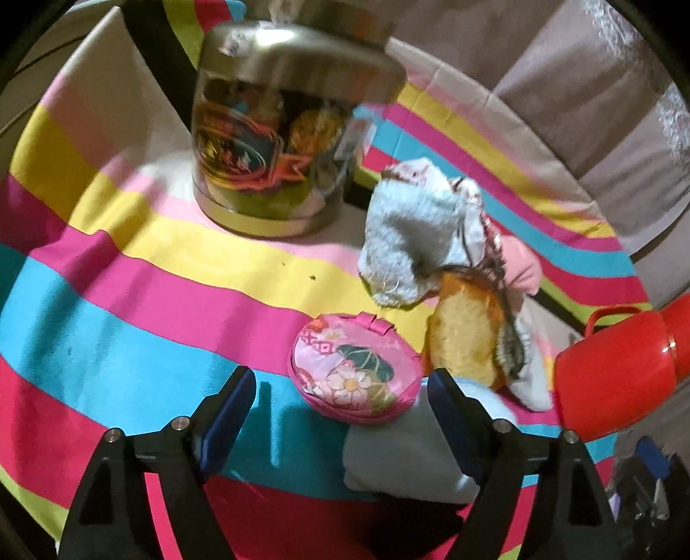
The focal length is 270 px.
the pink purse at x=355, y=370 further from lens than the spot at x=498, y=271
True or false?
false
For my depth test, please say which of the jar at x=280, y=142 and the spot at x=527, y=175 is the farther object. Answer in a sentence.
Of the jar at x=280, y=142 and the spot at x=527, y=175, the more distant from the viewpoint is the spot at x=527, y=175.
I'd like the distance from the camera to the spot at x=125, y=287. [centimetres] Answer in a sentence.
The spot at x=125, y=287 has a depth from the camera of 12.2 centimetres.
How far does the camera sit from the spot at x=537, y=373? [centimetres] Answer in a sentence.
From the lens, the spot at x=537, y=373 is about 20.5 centimetres away.
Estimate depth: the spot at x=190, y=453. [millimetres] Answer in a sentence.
The spot at x=190, y=453 sits 60 millimetres from the camera.
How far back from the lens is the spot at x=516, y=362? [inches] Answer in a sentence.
The estimated depth of the spot at x=516, y=362 from the camera is 5.7 inches.
